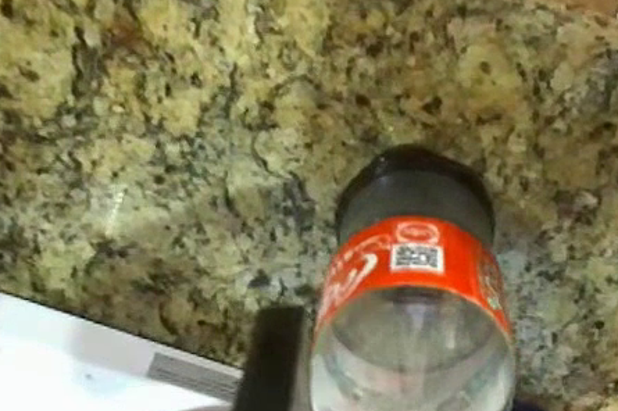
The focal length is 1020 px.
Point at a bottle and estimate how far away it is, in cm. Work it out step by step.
Position in the image: (414, 342)
Endpoints: (320, 298), (508, 317)
Apparent size = √((508 − 320)² + (317 − 298)²) = 189 px
Actual size ≈ 6.6 cm
Depth = focal length × actual size ÷ apparent size = 1020 × 6.6 ÷ 189 = 35.6 cm
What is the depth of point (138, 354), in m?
0.48
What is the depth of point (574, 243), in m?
0.49
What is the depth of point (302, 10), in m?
0.45
